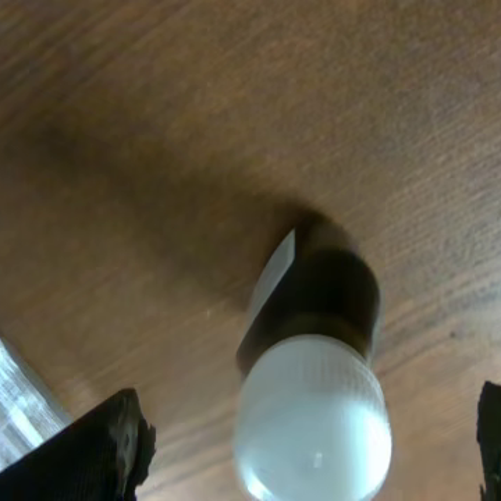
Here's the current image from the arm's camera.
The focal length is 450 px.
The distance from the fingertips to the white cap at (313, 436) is 1.5 cm.
